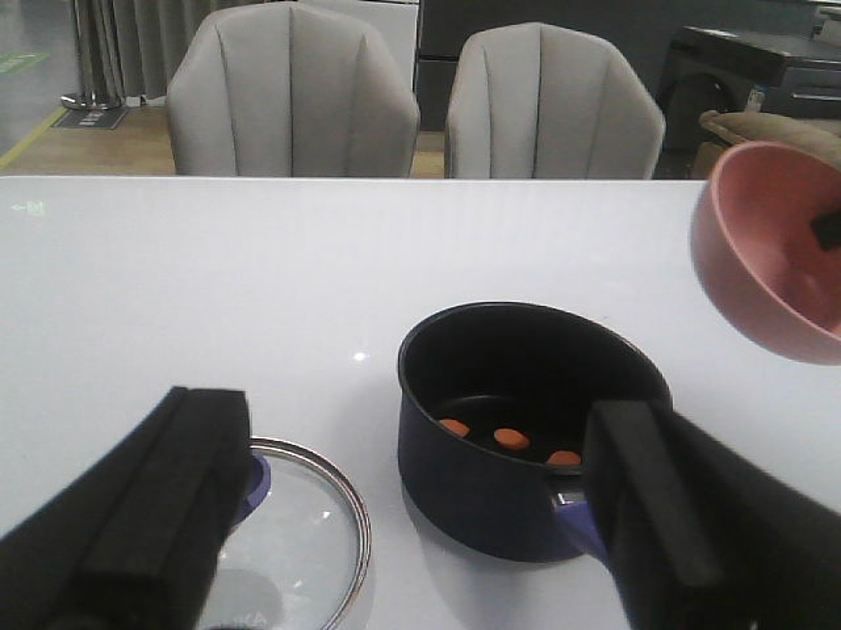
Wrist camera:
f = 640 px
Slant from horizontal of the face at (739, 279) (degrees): 74
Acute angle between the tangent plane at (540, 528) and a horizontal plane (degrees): 82
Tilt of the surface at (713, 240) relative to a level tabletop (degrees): 90
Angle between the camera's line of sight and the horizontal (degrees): 32
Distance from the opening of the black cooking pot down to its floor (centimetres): 9
